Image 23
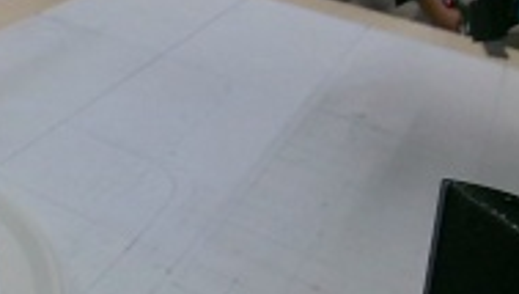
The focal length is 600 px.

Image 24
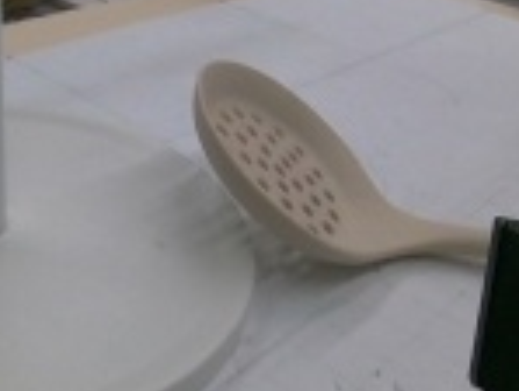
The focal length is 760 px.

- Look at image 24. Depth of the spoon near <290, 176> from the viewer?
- 12.8 in.
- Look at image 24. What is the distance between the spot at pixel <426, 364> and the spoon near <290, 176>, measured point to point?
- 3.7 in.
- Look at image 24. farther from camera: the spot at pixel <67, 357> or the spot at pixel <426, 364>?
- The spot at pixel <426, 364>.
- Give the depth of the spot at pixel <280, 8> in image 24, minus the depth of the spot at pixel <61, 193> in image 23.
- 10.9 in.
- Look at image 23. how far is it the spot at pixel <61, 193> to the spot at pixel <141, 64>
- 6.9 in.
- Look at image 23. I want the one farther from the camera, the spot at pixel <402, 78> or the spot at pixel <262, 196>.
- The spot at pixel <402, 78>.
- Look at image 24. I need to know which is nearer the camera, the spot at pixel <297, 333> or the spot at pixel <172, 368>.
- The spot at pixel <172, 368>.
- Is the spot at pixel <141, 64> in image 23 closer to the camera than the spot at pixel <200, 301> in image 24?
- No.
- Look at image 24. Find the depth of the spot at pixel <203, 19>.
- 21.6 in.
